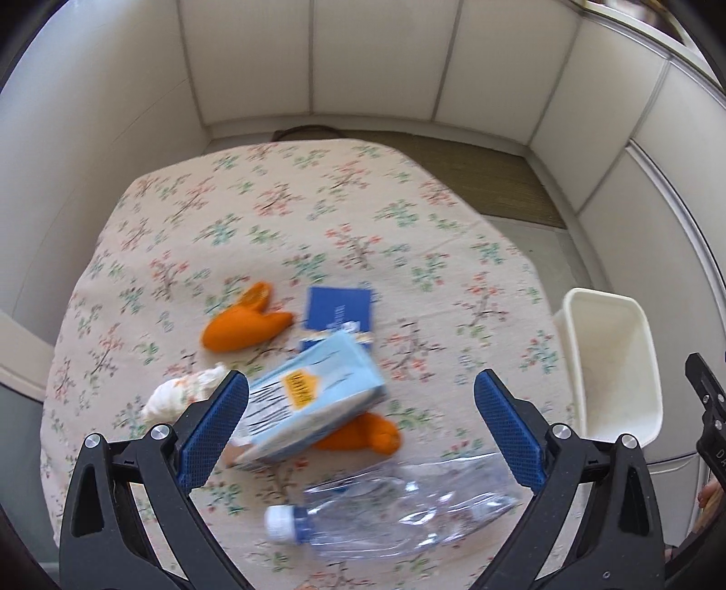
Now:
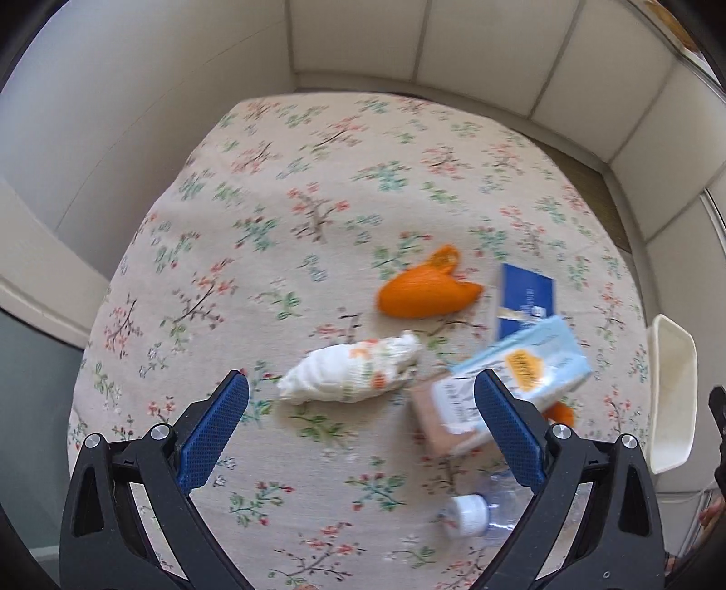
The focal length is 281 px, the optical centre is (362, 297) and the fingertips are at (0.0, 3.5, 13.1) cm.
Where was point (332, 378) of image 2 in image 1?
[165, 403]
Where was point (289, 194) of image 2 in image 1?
[151, 264]
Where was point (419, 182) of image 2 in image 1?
[246, 228]
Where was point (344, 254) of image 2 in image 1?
[185, 306]
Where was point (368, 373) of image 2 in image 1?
[184, 398]
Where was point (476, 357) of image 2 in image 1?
[258, 380]
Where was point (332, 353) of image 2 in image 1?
[166, 385]
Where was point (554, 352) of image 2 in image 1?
[335, 368]
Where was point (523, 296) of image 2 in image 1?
[332, 315]
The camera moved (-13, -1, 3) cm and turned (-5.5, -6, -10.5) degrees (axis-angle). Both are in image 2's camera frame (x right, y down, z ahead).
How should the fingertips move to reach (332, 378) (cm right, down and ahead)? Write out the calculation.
Match in image 1: (165, 403)
Lens distortion: too large to triangulate
Depth ≈ 15.8 cm
Right of the camera ≈ -1.7 cm
Down from the camera ≈ 4.8 cm
From the fingertips = (right, down, depth) - fingertips = (-1.7, 4.8, 15.8) - (0.0, 3.5, 13.1) = (-1.7, 1.3, 2.7) cm
Between the fingers? no
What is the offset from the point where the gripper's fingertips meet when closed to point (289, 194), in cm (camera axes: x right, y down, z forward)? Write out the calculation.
Match in image 1: (151, 264)
Lens distortion: too large to triangulate
Depth ≈ 23.0 cm
Right of the camera ≈ -6.4 cm
Down from the camera ≈ -9.1 cm
From the fingertips = (right, down, depth) - fingertips = (-6.4, -9.1, 23.0) - (0.0, 3.5, 13.1) = (-6.4, -12.6, 9.9) cm
Between the fingers? no
